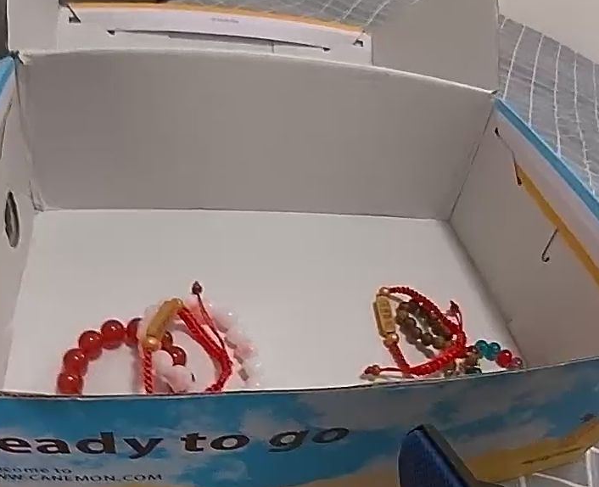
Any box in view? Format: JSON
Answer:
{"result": true}
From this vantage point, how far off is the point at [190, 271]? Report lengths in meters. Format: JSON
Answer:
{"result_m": 0.328}
